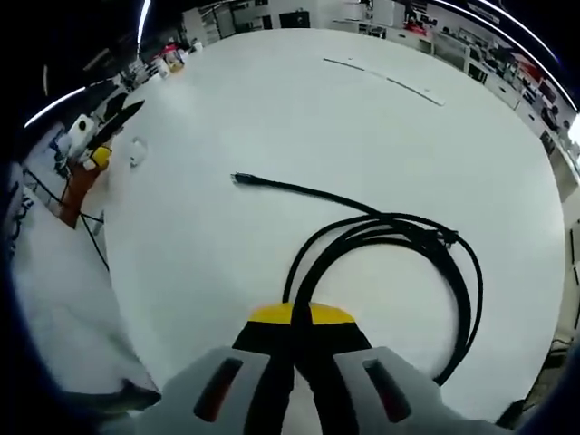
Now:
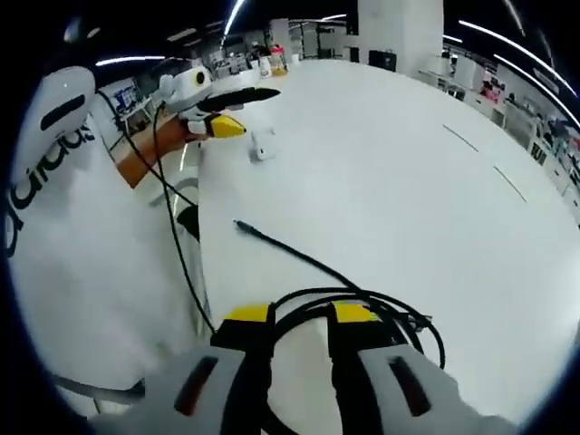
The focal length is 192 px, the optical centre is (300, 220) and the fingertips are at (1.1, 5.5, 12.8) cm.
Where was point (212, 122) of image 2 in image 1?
[93, 157]
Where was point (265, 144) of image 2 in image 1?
[133, 151]
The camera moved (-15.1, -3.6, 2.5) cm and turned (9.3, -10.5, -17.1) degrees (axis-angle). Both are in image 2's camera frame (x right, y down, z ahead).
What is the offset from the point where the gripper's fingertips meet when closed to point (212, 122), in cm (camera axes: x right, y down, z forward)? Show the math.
Match in image 1: (93, 157)
Lens distortion: too large to triangulate
Depth by eye ≈ 21.5 cm
Right of the camera ≈ -11.9 cm
Down from the camera ≈ -13.2 cm
Offset = (right, down, depth) − fingertips = (-11.9, -13.2, 21.5) − (1.1, 5.5, 12.8) = (-13.0, -18.7, 8.7) cm
Is that point where the fingertips would close? no
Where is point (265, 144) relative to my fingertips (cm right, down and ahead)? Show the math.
Match in image 1: (133, 151)
Lens distortion: too large to triangulate
Depth by eye ≈ 26.6 cm
Right of the camera ≈ -5.1 cm
Down from the camera ≈ -11.3 cm
Offset = (right, down, depth) − fingertips = (-5.1, -11.3, 26.6) − (1.1, 5.5, 12.8) = (-6.2, -16.8, 13.8) cm
Is that point where the fingertips would close? no
